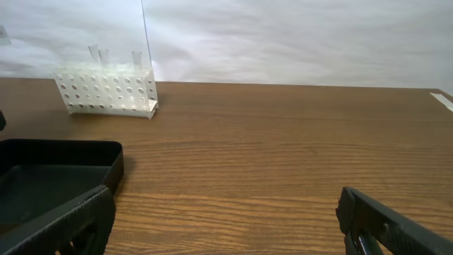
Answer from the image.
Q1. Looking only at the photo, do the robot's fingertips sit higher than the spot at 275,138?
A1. No

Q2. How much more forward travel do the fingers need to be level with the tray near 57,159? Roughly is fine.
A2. 0.20m

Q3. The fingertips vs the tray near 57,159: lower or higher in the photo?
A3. Lower

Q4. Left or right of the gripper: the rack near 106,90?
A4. Left

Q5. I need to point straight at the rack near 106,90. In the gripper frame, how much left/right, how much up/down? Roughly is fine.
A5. 0.24m left, 0.07m down

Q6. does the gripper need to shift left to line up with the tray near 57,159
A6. Yes

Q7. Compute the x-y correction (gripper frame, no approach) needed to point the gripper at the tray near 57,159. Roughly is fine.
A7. 0.25m left, 0.13m down

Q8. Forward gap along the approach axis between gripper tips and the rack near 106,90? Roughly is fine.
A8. 0.35m

